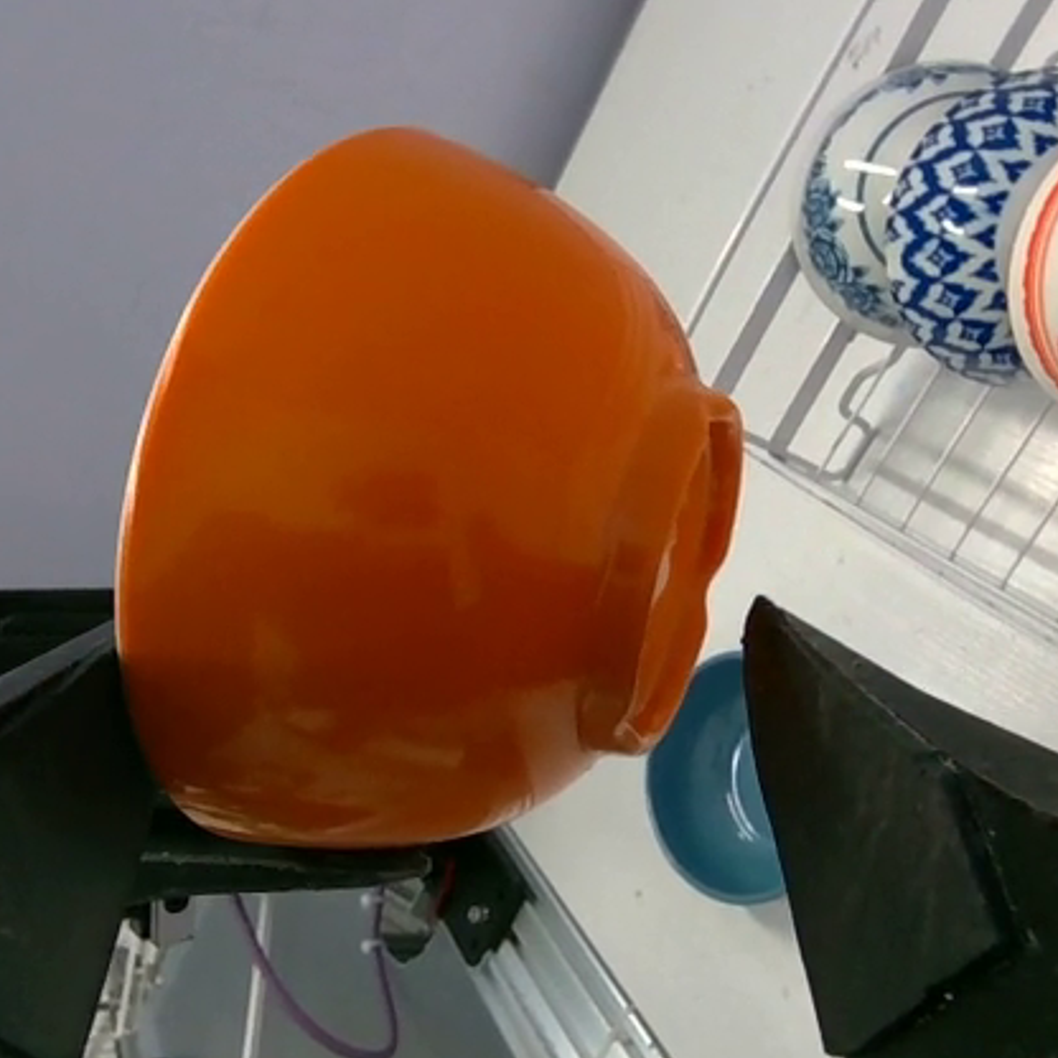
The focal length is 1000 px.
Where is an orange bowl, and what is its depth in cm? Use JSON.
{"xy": [438, 461], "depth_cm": 11.8}
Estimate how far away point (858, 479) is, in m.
0.513
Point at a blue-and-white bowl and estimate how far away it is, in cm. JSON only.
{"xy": [988, 151], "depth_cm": 34.0}
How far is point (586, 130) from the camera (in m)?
0.802
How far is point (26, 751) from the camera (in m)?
0.100
